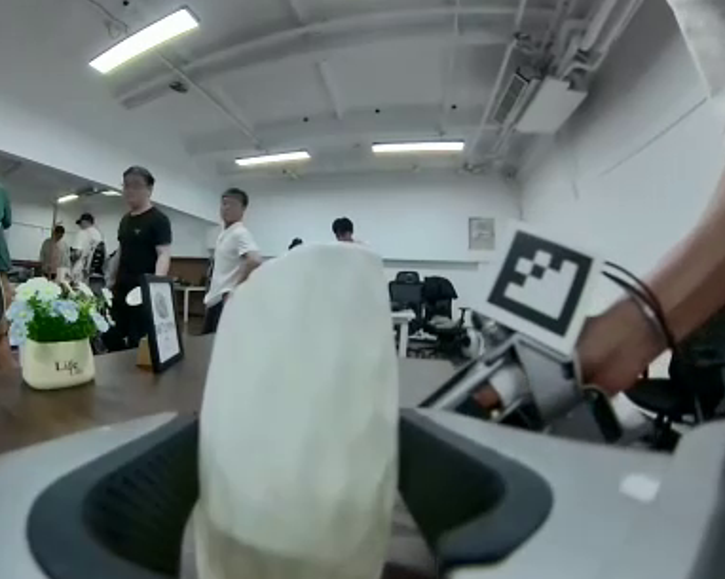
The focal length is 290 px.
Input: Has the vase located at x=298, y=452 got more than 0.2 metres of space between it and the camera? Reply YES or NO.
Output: NO
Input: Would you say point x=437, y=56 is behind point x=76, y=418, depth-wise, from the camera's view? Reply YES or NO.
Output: YES
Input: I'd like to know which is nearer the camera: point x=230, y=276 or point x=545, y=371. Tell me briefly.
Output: Checking point x=230, y=276 against point x=545, y=371, the one with less depth is point x=545, y=371.
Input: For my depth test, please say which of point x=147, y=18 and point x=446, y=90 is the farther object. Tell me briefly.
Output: As for point x=147, y=18 and point x=446, y=90, the farther away is point x=446, y=90.
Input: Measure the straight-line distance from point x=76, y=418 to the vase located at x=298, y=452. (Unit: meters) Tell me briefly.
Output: The distance separating point x=76, y=418 and the vase located at x=298, y=452 is roughly 0.40 metres.
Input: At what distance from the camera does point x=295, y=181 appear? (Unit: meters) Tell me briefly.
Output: Point x=295, y=181 is at a depth of 5.07 metres.
